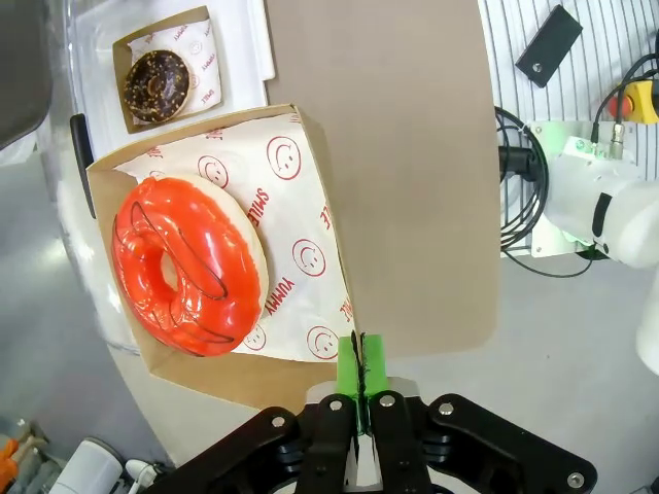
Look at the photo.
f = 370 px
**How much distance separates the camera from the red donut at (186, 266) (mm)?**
142

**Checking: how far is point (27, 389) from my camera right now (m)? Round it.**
2.16

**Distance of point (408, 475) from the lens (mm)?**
71

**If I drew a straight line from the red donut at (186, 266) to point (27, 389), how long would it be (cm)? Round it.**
332

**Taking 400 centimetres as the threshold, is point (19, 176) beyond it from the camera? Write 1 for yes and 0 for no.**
0

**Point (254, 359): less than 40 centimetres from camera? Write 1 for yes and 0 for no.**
1

